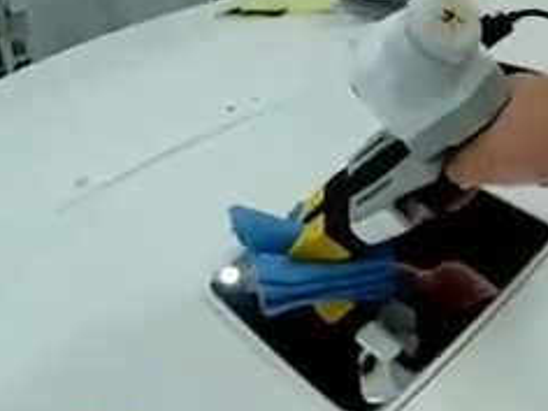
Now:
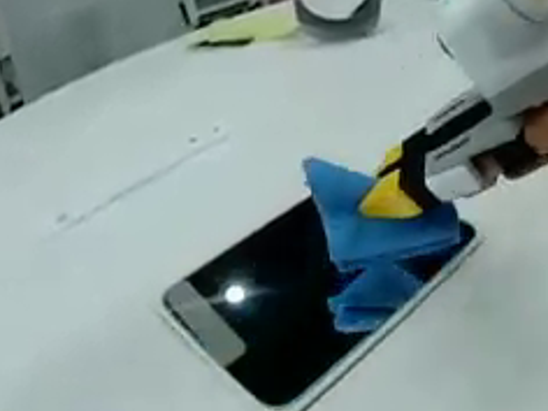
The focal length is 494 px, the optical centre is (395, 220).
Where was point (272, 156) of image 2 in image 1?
[319, 135]
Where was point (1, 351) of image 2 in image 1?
[5, 335]
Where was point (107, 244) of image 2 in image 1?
[133, 218]
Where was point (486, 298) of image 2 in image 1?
out of view
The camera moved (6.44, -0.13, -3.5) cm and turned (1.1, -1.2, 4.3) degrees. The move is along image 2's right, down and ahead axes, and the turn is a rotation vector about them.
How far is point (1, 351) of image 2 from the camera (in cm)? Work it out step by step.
Match in image 1: (5, 335)
Lens distortion: too large to triangulate
Depth ≈ 31.9 cm
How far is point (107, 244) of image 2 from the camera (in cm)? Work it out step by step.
Match in image 1: (133, 218)
Lens distortion: too large to triangulate
Depth ≈ 43.1 cm
